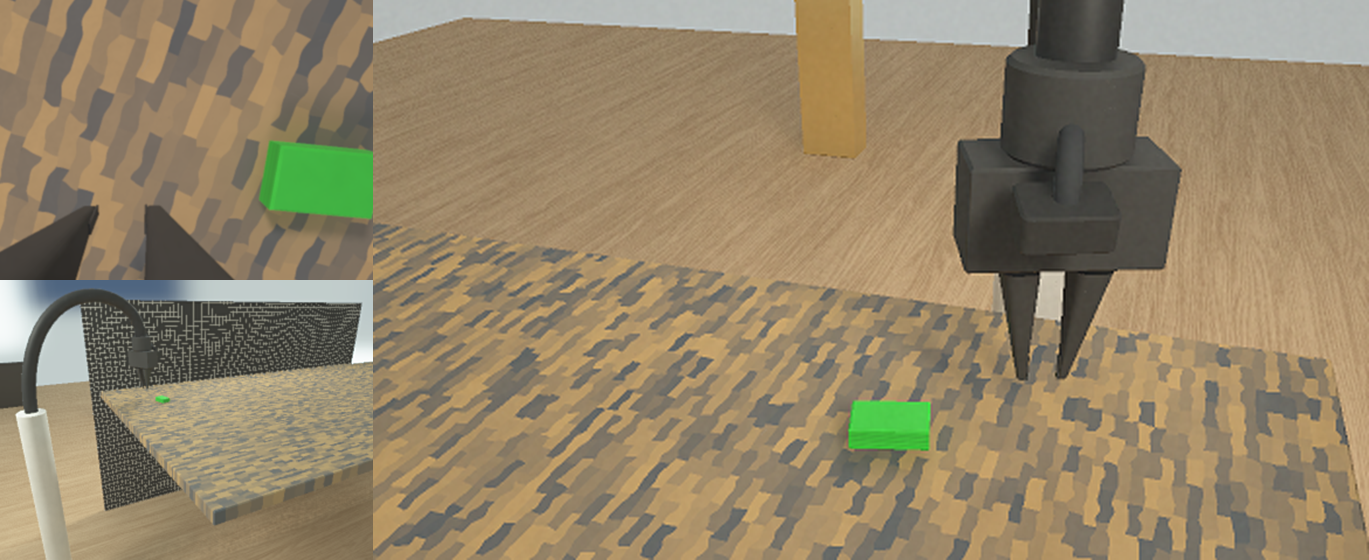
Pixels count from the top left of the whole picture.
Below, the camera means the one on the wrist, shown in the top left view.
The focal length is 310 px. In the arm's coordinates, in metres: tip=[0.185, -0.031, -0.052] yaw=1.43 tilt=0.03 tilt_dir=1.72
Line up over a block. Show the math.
Block: pixel (321, 180)
Where the gripper would land: (126, 181)
Error right in the picture ≈ 0.094 m
Error up in the picture ≈ 0.004 m
Picture right, in the arm's axes = (cos(yaw), sin(yaw)) = (cos(1.43), sin(1.43)) = (0.140, 0.990)
Picture up, in the arm's axes = (-sin(yaw), cos(yaw)) = (-0.990, 0.140)
Move = error right * picture right + error up * picture up = 0.094 * (0.140, 0.990) + 0.004 * (-0.990, 0.140) = (0.009, 0.094) m
Goal = tip + move = (0.185, -0.031) + (0.009, 0.094) = (0.194, 0.063) m
Length of the move = sqrt(0.009^2 + 0.094^2) = 0.094 m
Already lined up (within 0.02 m)? 0.094 >= 0.02, so no
